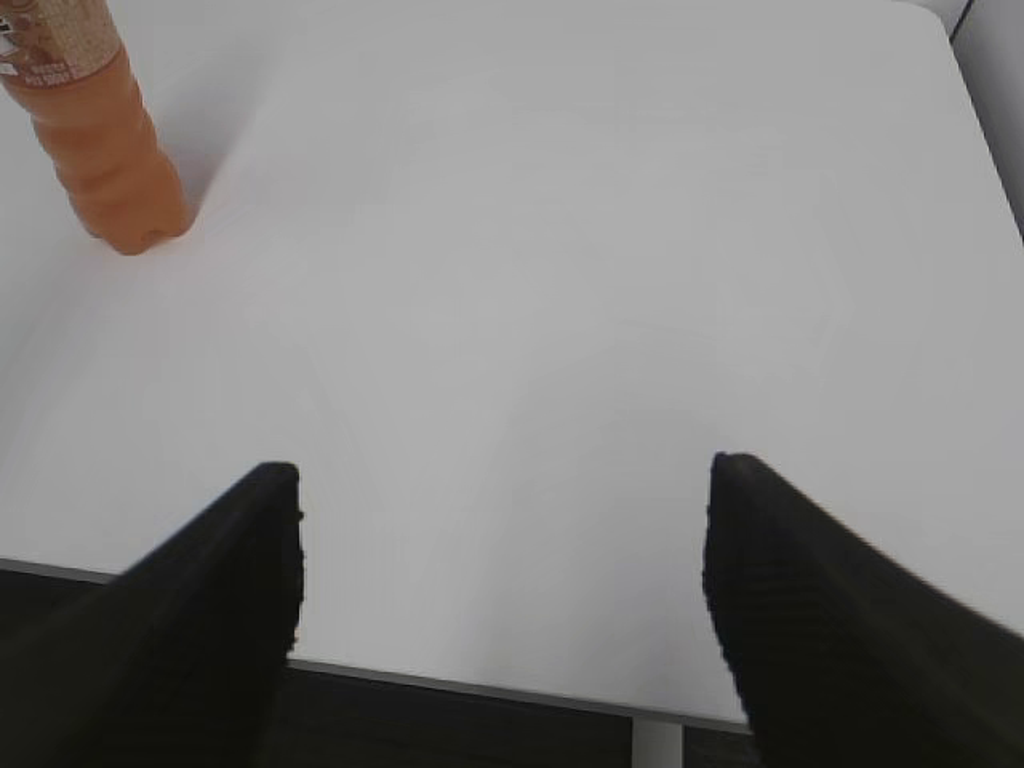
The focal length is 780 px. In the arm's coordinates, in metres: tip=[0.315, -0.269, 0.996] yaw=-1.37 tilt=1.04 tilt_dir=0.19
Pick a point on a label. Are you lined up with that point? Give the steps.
Label: pixel (55, 40)
Spot straight below the gripper: (485, 761)
Error right in the image ≈ -0.196 m
Error up in the image ≈ 0.272 m
Image right, in the arm's axes = (cos(yaw), sin(yaw)) = (cos(-1.37), sin(-1.37)) = (0.199, -0.980)
Image up, in the arm's axes = (-sin(yaw), cos(yaw)) = (0.980, 0.199)
Move = error right × image right + error up × image up = -0.196 × (0.199, -0.980) + 0.272 × (0.980, 0.199) = (0.228, 0.246) m
New position = tip + move = (0.315, -0.269) + (0.228, 0.246) = (0.543, -0.023) m
Length of the move = √(0.228² + 0.246²) = 0.335 m
Lined up (within 0.02 m)? 0.335 ≥ 0.02, so no
